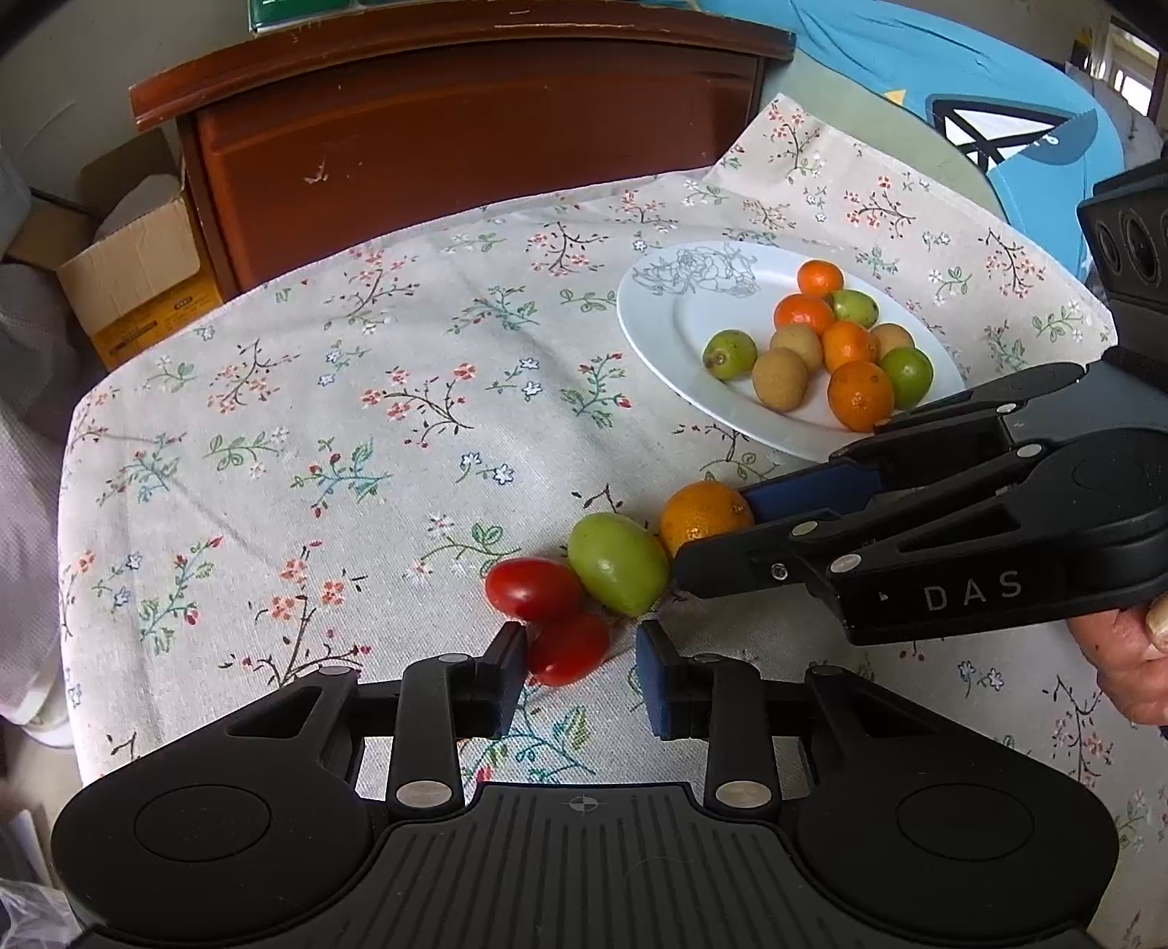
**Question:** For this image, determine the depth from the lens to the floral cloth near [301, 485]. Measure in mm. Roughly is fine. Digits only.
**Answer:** 204

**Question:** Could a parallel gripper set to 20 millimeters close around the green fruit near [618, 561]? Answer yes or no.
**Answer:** No

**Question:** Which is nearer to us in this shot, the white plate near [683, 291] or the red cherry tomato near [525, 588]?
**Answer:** red cherry tomato

